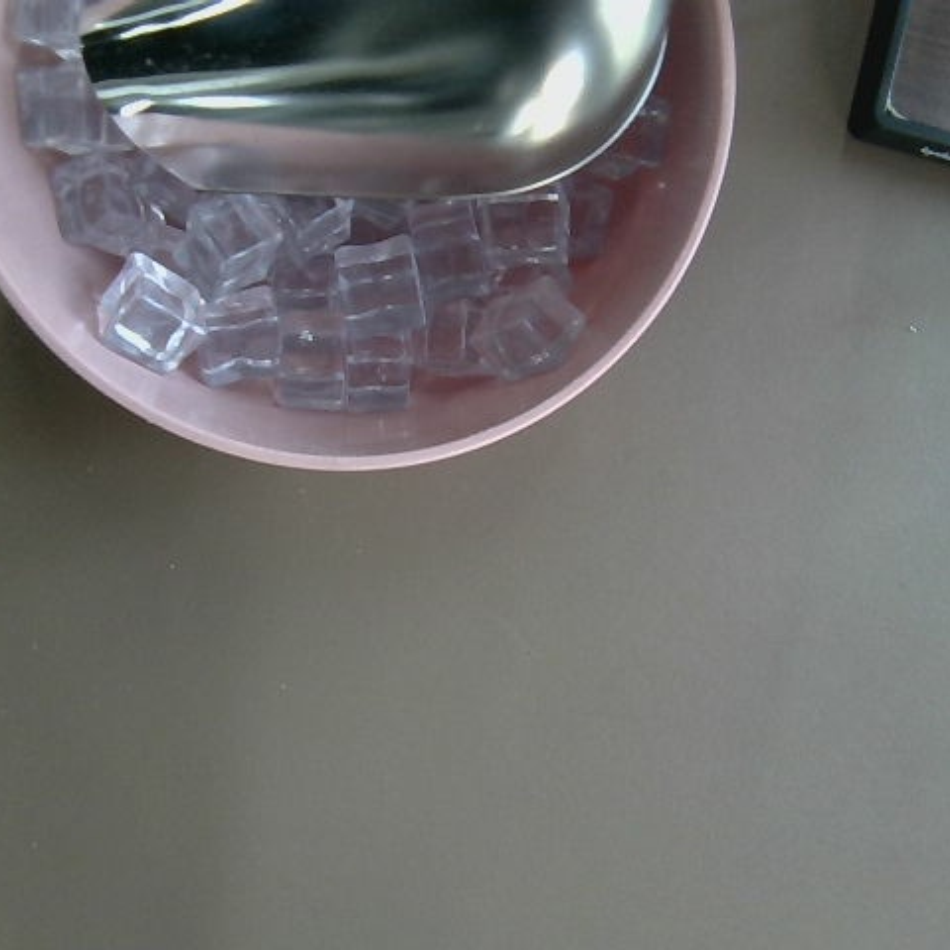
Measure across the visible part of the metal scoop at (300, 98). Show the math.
Real size: about 14.2 cm
Edge pixels: (101, 98), (642, 98)
Size in the image = 642 - 101 = 541 px
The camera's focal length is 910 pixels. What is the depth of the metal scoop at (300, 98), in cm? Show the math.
Distance from the camera = focal length * real size / size in the image = 910 * 14.2 / 541 = 23.9 cm
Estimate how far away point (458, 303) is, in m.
0.27
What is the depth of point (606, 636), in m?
0.34
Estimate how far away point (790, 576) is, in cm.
34.7
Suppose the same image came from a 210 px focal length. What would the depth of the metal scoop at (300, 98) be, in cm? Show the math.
Distance from the camera = focal length * real size / size in the image = 210 * 14.2 / 541 = 5.5 cm
